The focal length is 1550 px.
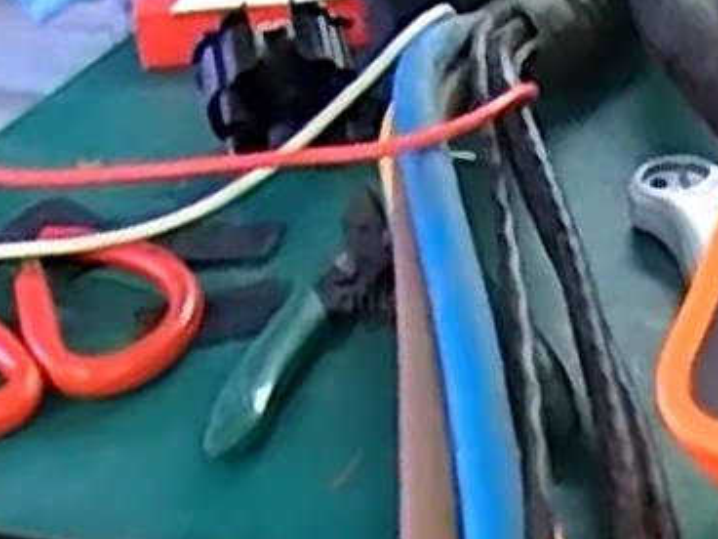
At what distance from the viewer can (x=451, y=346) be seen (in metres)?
0.42

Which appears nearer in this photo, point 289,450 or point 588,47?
point 289,450

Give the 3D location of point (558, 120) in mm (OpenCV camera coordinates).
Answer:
(81, -60, 620)

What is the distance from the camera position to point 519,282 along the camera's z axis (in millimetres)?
463

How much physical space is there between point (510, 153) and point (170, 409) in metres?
0.14

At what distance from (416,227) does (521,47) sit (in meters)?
0.16

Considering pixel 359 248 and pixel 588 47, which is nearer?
pixel 359 248

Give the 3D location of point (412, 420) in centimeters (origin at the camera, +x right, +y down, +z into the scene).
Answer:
(1.5, 4.1, 41.7)

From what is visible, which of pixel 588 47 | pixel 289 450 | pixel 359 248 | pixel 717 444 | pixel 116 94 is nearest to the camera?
pixel 717 444

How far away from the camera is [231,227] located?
578 mm

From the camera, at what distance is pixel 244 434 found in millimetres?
453

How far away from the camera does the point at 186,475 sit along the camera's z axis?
447mm

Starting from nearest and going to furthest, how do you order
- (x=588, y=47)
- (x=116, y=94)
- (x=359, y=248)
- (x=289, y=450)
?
(x=289, y=450) → (x=359, y=248) → (x=588, y=47) → (x=116, y=94)

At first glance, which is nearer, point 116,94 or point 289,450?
point 289,450

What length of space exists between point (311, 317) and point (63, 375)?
8.0 centimetres

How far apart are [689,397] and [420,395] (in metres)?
0.08

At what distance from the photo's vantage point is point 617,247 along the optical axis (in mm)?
544

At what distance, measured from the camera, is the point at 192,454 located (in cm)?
45.5

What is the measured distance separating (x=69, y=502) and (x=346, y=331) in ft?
0.34

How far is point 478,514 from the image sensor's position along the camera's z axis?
1.260 feet

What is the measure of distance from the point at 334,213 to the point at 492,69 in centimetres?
7.8

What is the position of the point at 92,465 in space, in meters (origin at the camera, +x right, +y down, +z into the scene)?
(-0.077, 0.057, 0.462)

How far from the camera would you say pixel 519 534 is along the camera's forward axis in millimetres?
380
